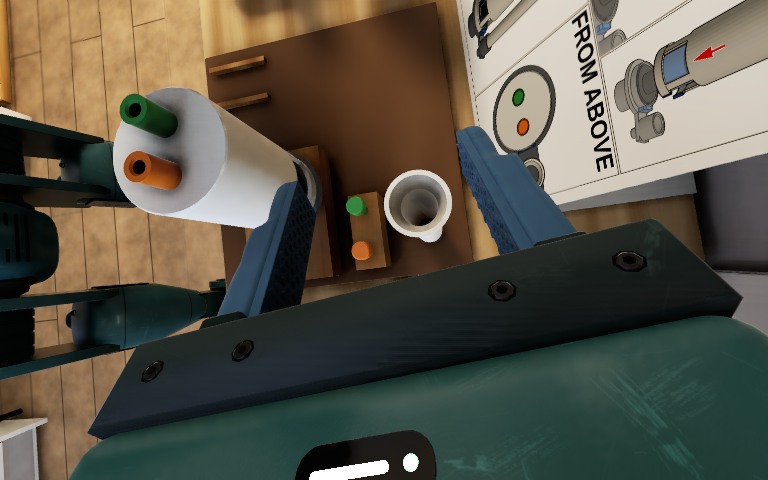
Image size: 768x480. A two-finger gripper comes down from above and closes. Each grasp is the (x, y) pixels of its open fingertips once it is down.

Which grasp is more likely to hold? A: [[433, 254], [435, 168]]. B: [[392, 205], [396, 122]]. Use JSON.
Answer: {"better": "A", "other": "finger_hits_object"}

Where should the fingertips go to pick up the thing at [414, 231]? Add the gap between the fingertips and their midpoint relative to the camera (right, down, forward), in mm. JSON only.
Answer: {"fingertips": [[378, 230], [465, 190]], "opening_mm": 58, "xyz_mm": [22, -18, 206]}

